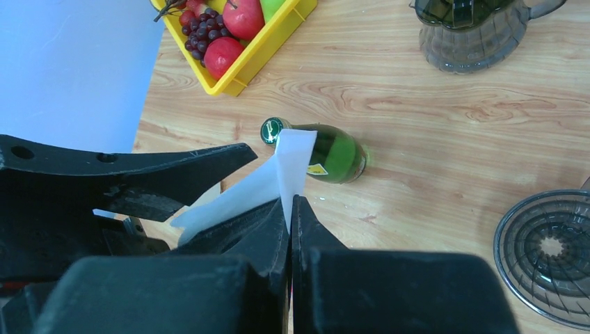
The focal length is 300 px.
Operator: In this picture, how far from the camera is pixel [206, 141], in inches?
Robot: 23.0
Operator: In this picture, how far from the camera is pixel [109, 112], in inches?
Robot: 27.8
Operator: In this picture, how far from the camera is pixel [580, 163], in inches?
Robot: 11.7
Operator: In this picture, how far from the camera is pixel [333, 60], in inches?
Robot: 18.2
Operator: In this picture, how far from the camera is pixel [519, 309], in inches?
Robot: 12.0
